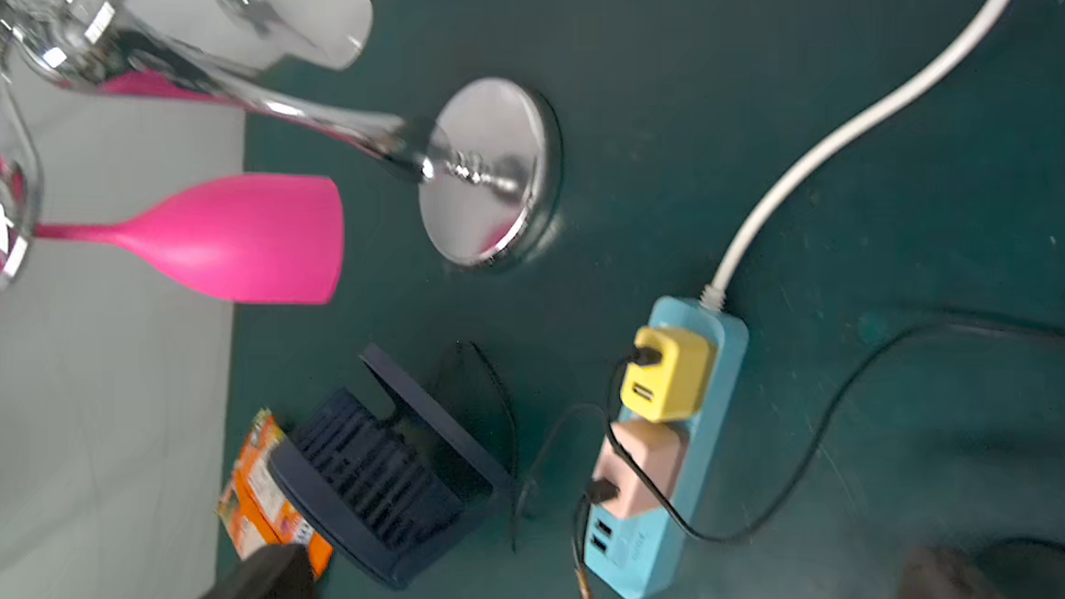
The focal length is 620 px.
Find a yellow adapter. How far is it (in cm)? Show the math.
Pixel: (661, 388)
Endpoints: (629, 365), (706, 385)
Size in the image = sqrt((706 - 629)**2 + (385 - 365)**2) = 80 px
Real size ~ 4.4 cm
Depth = focal length * real size / size in the image = 620 * 4.4 / 80 = 34.1 cm
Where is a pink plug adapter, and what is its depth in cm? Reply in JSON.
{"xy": [656, 442], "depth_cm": 33.1}
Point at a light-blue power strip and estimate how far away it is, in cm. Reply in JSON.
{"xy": [631, 549], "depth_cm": 35.4}
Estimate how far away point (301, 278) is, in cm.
40.1
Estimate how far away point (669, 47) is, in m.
0.429
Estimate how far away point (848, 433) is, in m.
0.323
